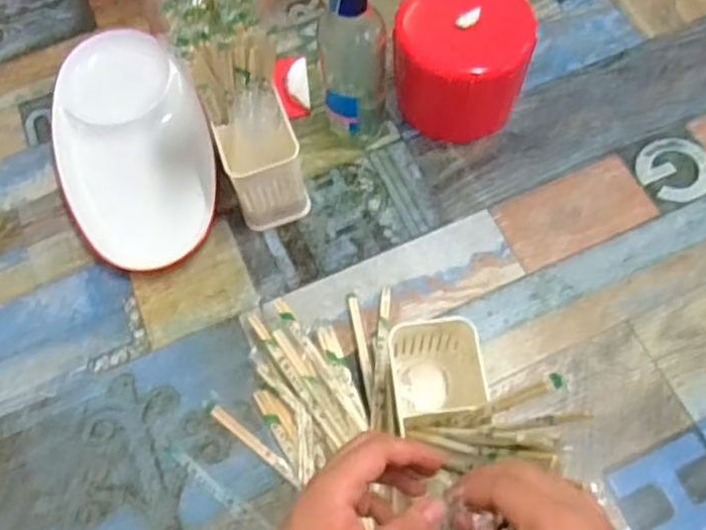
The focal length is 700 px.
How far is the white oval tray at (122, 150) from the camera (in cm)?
82.3
